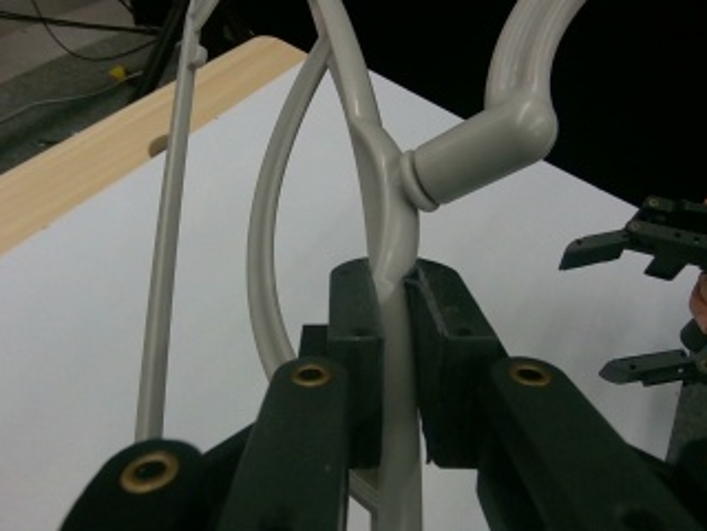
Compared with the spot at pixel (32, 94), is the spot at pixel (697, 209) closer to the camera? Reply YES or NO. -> YES.
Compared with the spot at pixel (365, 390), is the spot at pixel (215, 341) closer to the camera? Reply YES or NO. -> NO.
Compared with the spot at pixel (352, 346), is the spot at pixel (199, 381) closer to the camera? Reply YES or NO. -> NO.
